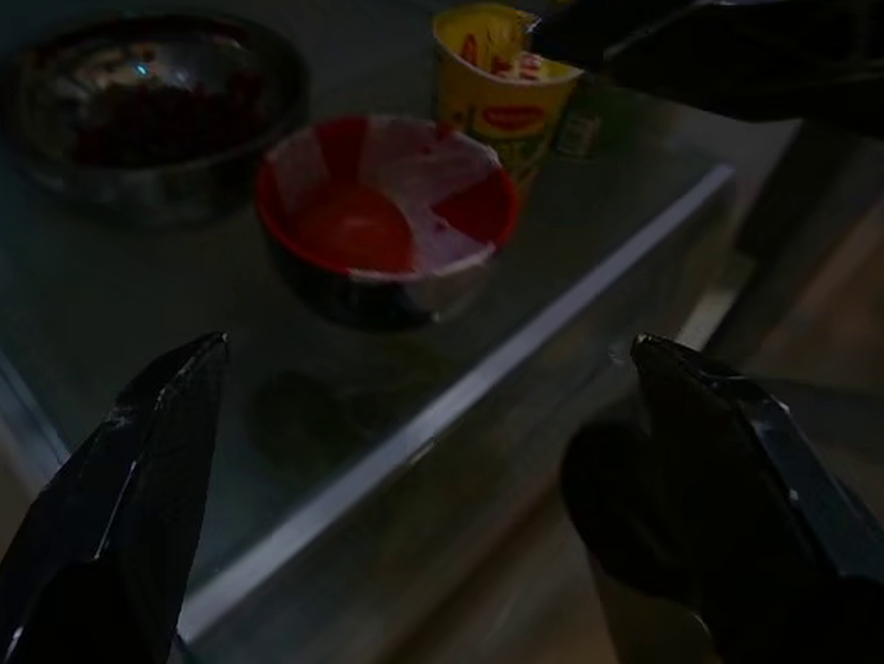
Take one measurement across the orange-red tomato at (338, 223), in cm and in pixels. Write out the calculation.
Real size: about 6.4 cm
Endpoints: (295, 217), (410, 234)
Size in the image = sqrt((410 - 295)^2 + (234 - 217)^2) = 116 px
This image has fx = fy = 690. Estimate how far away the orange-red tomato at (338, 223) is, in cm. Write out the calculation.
Depth = focal length * real size / size in the image = 690 * 6.4 / 116 = 38.1 cm
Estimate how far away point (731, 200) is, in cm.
51.9
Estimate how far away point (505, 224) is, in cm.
34.5
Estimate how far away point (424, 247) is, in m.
0.381
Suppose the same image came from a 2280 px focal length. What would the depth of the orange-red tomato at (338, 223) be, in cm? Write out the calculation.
Depth = focal length * real size / size in the image = 2280 * 6.4 / 116 = 125.8 cm
